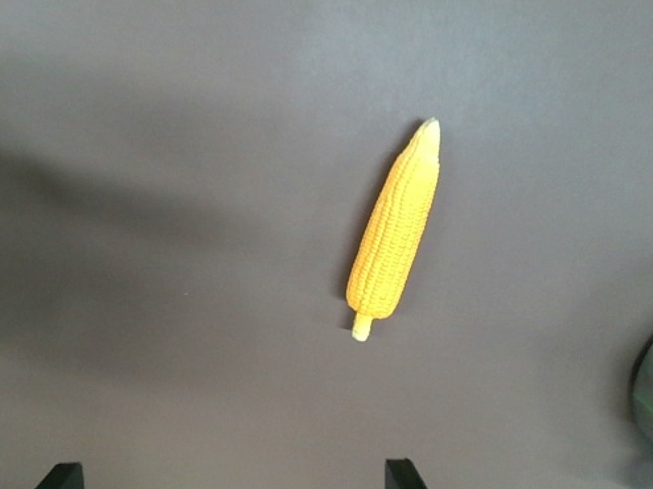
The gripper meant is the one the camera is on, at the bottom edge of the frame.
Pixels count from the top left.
1. How do I reposition the tool tip sideways and up or down so it's aimed at the yellow cob seen at (403,205)?
1. right: 0.128 metres / up: 0.092 metres 2. right: 0.128 metres / down: 0.092 metres 3. left: 0.128 metres / up: 0.092 metres 4. left: 0.128 metres / down: 0.092 metres
1.
2. How far forward of the tool tip is the yellow cob seen at (403,205), along the tool axis?
1. 0.287 metres 2. 0.164 metres 3. 0.094 metres 4. 0.502 metres
1.
